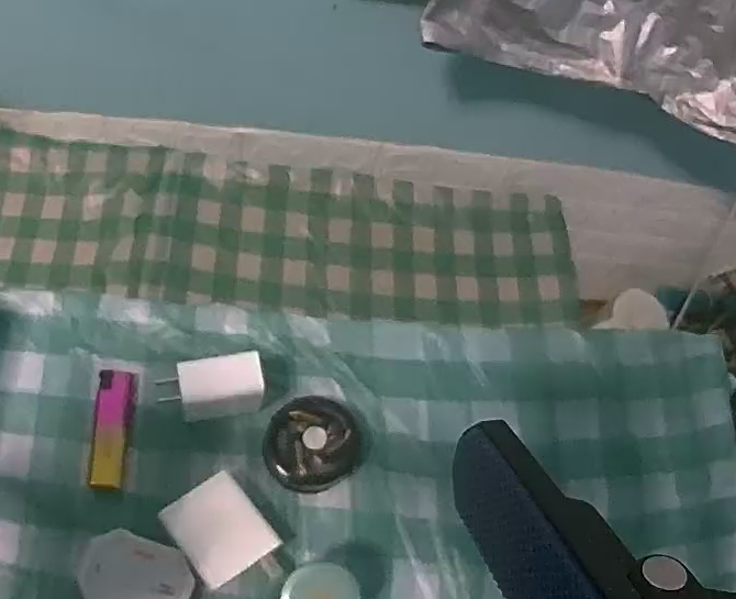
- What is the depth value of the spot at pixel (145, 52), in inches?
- 30.0 inches
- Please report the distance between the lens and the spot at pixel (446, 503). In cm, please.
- 43.4 centimeters
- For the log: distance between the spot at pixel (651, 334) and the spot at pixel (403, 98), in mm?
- 472 millimeters
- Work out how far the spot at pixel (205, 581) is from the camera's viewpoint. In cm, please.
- 35.5 centimeters
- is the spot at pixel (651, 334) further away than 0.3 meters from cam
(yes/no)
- yes
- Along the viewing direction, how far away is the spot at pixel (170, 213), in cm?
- 84.8 centimeters
